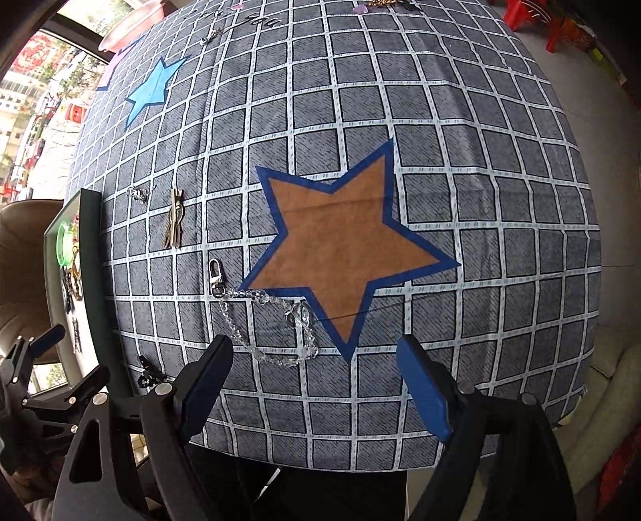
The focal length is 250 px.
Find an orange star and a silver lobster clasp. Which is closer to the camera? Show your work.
Orange star: pixel (339, 245), depth ≈ 16.9 cm
Silver lobster clasp: pixel (216, 275), depth ≈ 19.1 cm
Comparison: 16.9 < 19.1
Answer: orange star
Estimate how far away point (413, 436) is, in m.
0.163
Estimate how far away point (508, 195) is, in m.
0.139
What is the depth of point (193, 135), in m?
0.191
